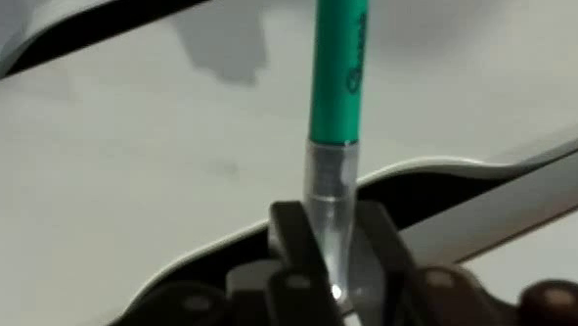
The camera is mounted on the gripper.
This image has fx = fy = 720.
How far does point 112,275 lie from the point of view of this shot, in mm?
That's 223 millimetres.
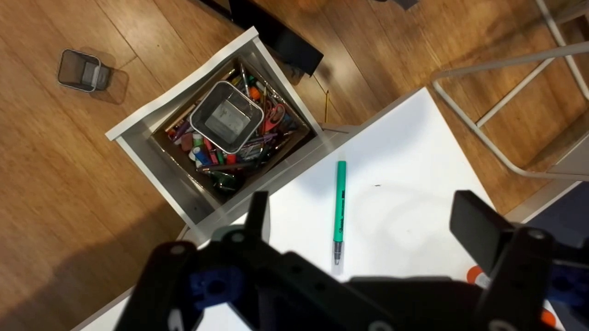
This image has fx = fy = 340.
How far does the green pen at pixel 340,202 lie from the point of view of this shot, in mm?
That's 385 millimetres.
